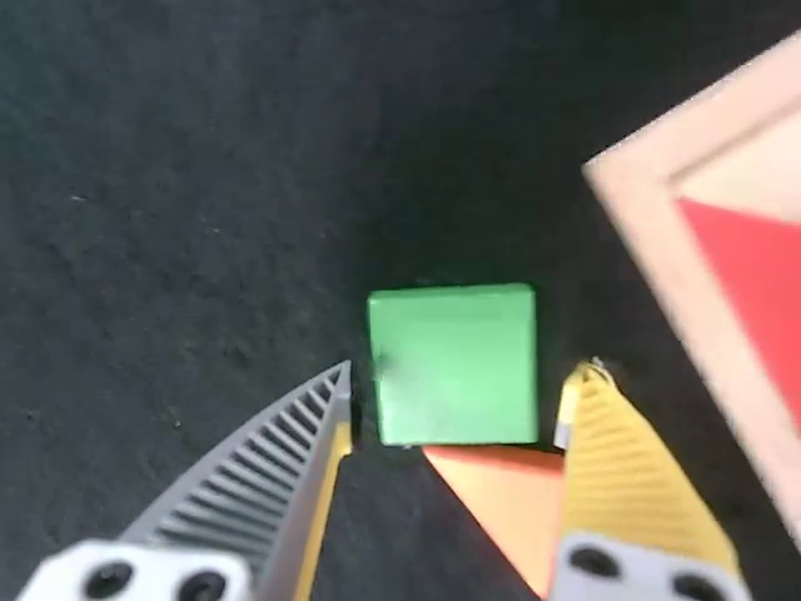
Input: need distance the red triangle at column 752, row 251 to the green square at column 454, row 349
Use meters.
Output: 0.060
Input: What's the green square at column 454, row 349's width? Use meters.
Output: 0.034
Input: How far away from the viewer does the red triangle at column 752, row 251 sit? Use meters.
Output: 0.110
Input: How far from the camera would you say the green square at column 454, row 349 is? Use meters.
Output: 0.120
